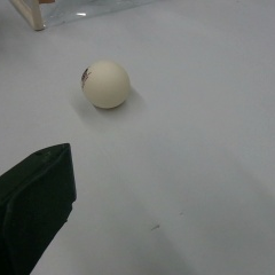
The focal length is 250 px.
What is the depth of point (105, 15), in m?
0.319
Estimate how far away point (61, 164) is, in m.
0.076
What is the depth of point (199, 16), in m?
0.337
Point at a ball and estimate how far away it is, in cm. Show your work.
Position in the image: (105, 84)
Edge pixels: (82, 84), (130, 84)
Size in pixels = 130 - 82 = 48 px
Real size ≈ 3.8 cm
Depth = focal length * real size / size in pixels = 250 * 3.8 / 48 = 19.8 cm
